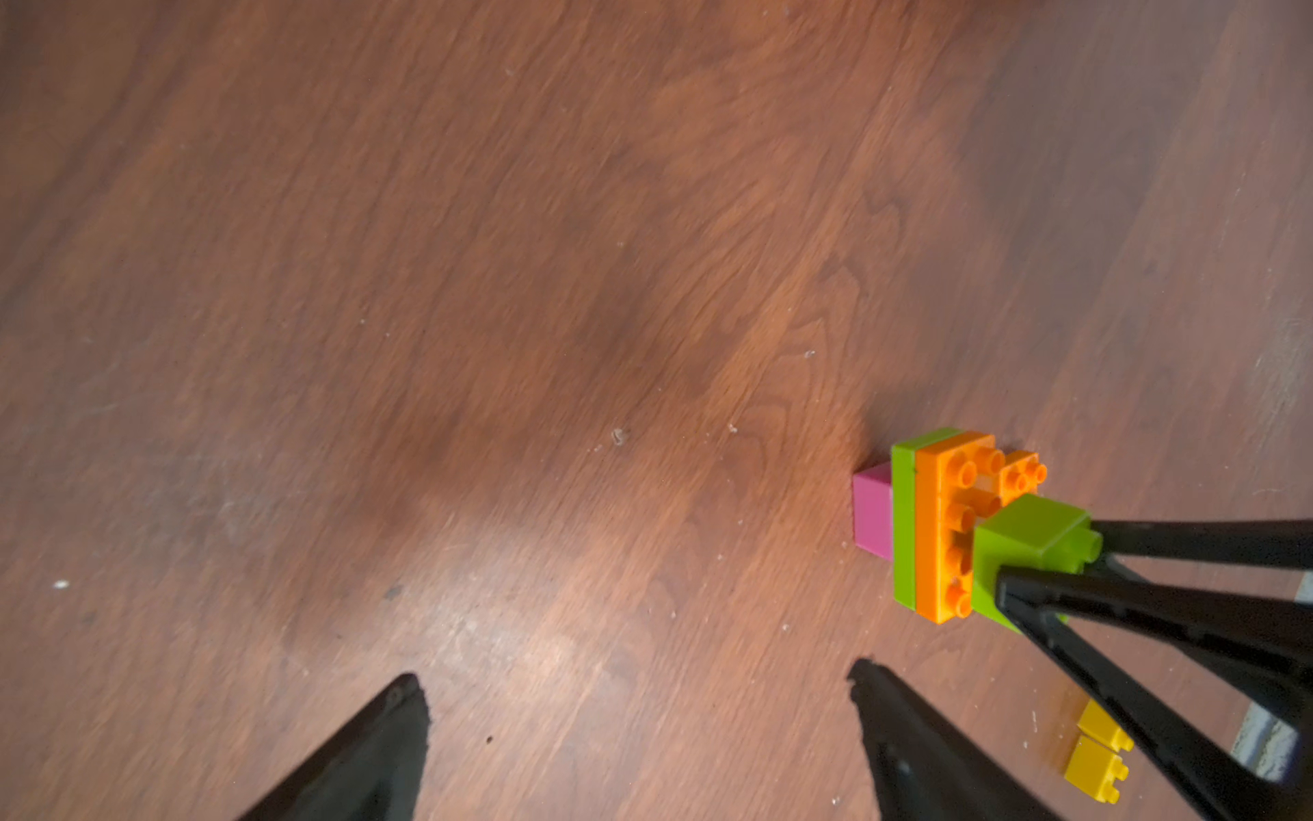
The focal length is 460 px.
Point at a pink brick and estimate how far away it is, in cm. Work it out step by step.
Position in the image: (871, 515)
Opposite edges: (872, 467), (873, 554)
Size in pixels = √((873 − 872)² + (554 − 467)²) = 87 px
True size ≈ 3.5 cm
Distance = focal length × true size ÷ size in pixels = 460 × 3.5 ÷ 87 = 18.5 cm
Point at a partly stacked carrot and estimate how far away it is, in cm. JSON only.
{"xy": [931, 525], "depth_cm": 16.9}
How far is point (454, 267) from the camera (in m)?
0.127
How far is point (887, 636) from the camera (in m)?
0.224
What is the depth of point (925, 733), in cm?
7.2
